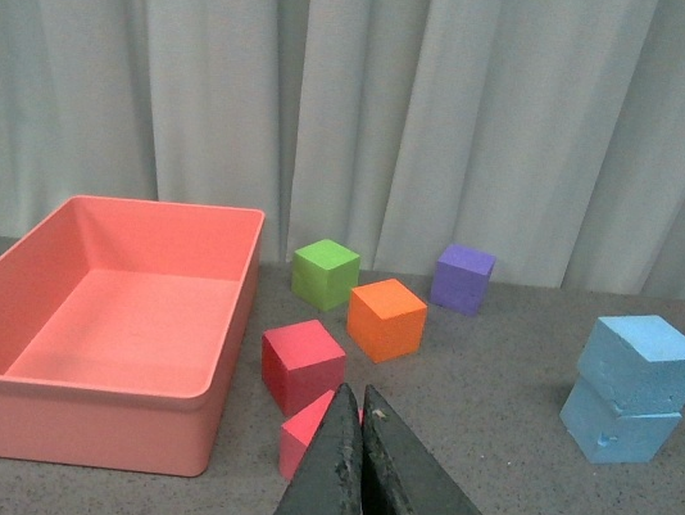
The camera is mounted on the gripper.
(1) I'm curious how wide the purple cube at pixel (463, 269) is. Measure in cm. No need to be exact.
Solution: roughly 6 centimeters
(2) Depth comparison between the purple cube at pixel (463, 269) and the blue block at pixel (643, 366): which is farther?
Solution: the purple cube
